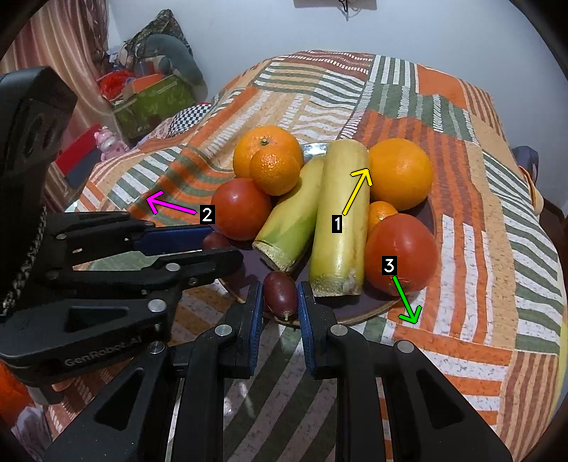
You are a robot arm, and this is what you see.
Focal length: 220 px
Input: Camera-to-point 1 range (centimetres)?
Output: ~13.6 cm
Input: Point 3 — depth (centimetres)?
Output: ~11.3 cm
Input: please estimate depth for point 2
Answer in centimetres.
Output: ~22.5 cm
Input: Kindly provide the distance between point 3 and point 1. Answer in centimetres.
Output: ~10.6 cm
